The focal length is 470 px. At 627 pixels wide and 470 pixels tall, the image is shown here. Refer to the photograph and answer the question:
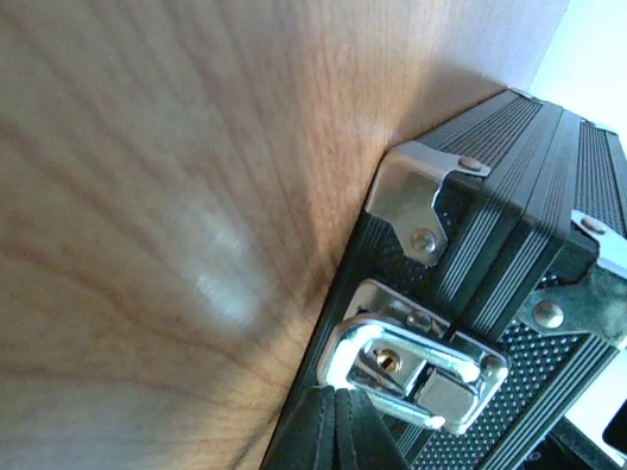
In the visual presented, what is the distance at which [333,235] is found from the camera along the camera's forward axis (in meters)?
0.097

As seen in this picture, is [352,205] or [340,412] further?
[352,205]

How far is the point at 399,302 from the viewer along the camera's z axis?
103 millimetres

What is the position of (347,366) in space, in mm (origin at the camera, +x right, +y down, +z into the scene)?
(7, 27, 95)

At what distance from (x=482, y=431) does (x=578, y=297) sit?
43 millimetres

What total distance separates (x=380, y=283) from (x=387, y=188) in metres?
0.021

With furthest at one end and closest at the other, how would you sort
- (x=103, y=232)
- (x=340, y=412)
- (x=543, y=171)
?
(x=543, y=171) → (x=340, y=412) → (x=103, y=232)

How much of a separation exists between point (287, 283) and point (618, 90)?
456mm

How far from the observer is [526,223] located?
3.60 inches

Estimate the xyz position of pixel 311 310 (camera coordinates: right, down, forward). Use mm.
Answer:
(0, 18, 112)

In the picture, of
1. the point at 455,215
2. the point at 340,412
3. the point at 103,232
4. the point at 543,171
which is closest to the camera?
the point at 103,232

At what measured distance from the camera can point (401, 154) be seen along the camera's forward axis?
3.91 inches

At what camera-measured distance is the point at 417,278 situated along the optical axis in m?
0.104

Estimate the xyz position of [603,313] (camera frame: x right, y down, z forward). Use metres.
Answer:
(0.057, 0.015, 0.088)

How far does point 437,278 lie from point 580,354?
0.033 meters

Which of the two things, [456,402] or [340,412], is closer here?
[340,412]

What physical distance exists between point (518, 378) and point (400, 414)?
0.092 feet

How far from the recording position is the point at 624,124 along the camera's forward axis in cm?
42.9

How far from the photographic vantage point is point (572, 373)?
0.317 ft

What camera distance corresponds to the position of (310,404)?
0.261 feet

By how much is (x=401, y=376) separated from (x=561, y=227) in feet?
0.149

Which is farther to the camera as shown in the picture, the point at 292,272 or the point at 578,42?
the point at 578,42

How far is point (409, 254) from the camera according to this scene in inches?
3.99
